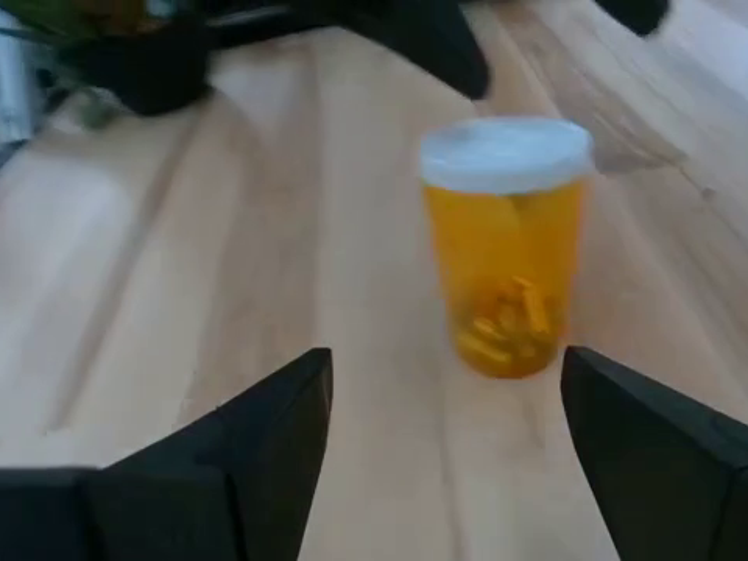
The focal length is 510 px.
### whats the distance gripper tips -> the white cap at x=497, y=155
5.4cm.

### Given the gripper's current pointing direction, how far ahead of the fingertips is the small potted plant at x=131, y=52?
25.8cm.

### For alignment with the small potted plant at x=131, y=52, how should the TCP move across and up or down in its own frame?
Left 18.6cm, up 8.2cm.

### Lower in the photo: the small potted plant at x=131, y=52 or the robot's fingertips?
The robot's fingertips.

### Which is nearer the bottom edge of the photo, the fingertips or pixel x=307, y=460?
Pixel x=307, y=460.

